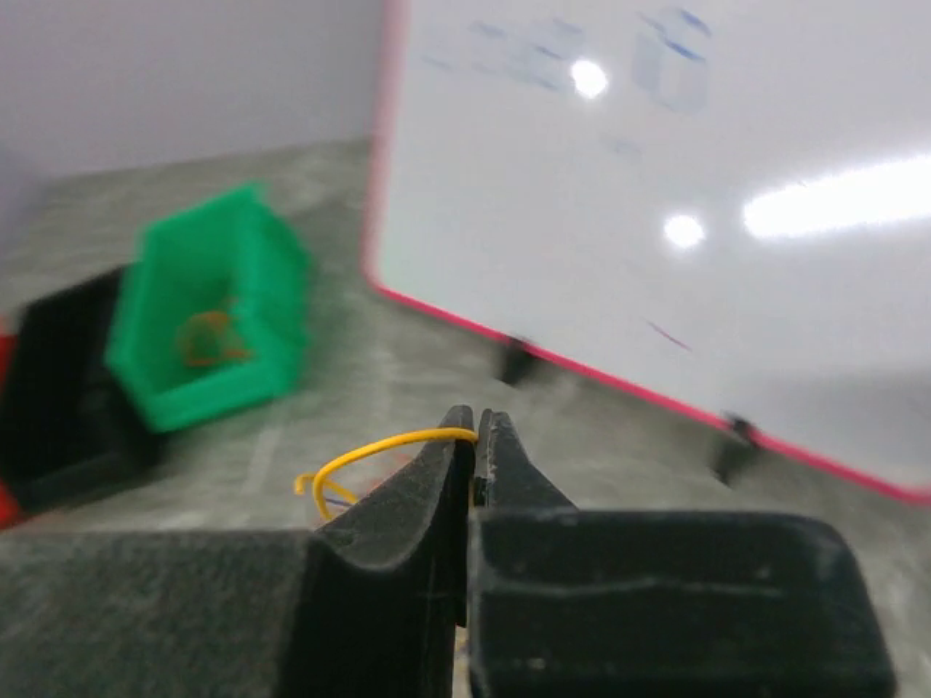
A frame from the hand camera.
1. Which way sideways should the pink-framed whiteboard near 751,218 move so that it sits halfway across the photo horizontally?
left
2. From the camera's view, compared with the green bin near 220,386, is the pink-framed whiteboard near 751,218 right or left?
right
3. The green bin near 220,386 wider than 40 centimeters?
no
